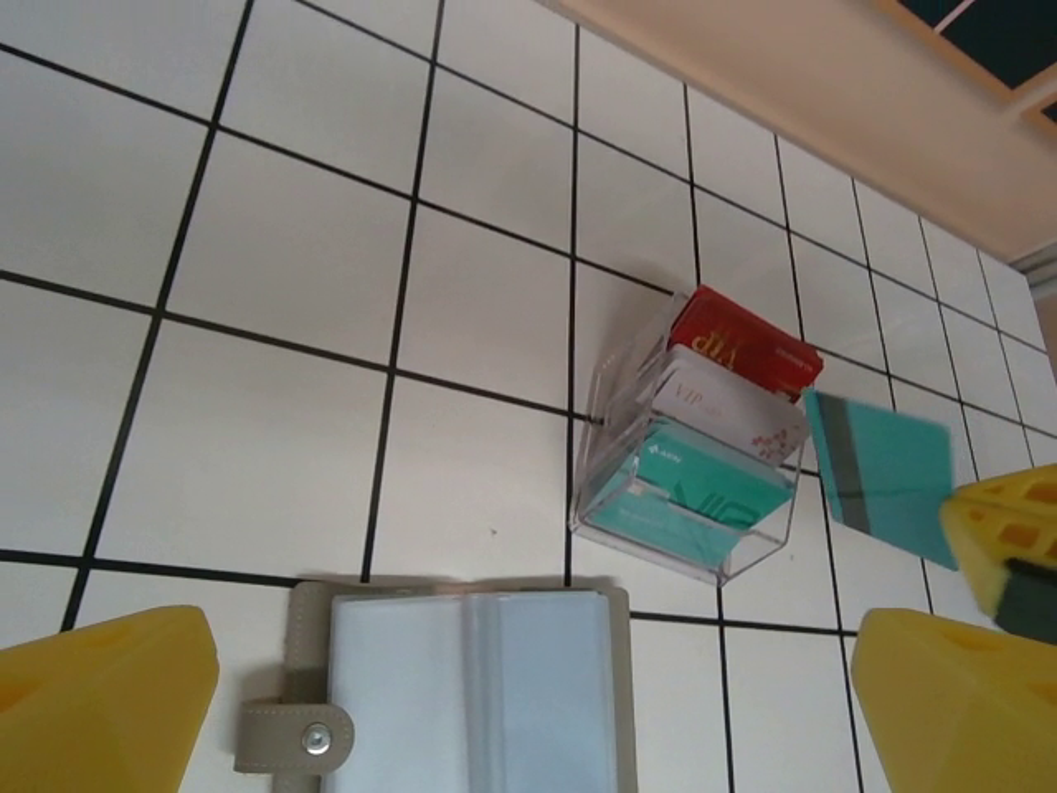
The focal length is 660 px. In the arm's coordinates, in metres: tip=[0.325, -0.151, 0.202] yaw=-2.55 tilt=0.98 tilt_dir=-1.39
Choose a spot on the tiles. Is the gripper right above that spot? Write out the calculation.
Tiles: at (248, 448)
Where the gripper would land: (274, 660)
Gap right in the picture ≈ -0.022 m
Gap up in the picture ≈ 0.081 m
Picture right, in the arm's axes = (cos(yaw), sin(yaw)) = (cos(-2.55), sin(-2.55)) = (-0.830, -0.558)
Picture up, in the arm's axes = (-sin(yaw), cos(yaw)) = (0.558, -0.830)
Move = gap right × picture right + gap up × picture up = -0.022 × (-0.830, -0.558) + 0.081 × (0.558, -0.830) = (0.063, -0.055) m
Goal = tip + move = (0.325, -0.151) + (0.063, -0.055) = (0.388, -0.206) m
Distance to move = √(0.063² + (-0.055)²) = 0.084 m
Lined up (within 0.02 m)? 0.084 ≥ 0.02, so no
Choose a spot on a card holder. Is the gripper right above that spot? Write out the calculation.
Card holder: at (479, 689)
Where the gripper would land: (274, 660)
Gap right in the picture ≈ 0.082 m
Gap up in the picture ≈ -0.009 m
Picture right, in the arm's axes = (cos(yaw), sin(yaw)) = (cos(-2.55), sin(-2.55)) = (-0.830, -0.558)
Picture up, in the arm's axes = (-sin(yaw), cos(yaw)) = (0.558, -0.830)
Move = gap right × picture right + gap up × picture up = 0.082 × (-0.830, -0.558) + (-0.009) × (0.558, -0.830) = (-0.073, -0.038) m
Goal = tip + move = (0.325, -0.151) + (-0.073, -0.038) = (0.252, -0.189) m
Distance to move = √((-0.073)² + (-0.038)²) = 0.082 m
Lined up (within 0.02 m)? 0.082 ≥ 0.02, so no
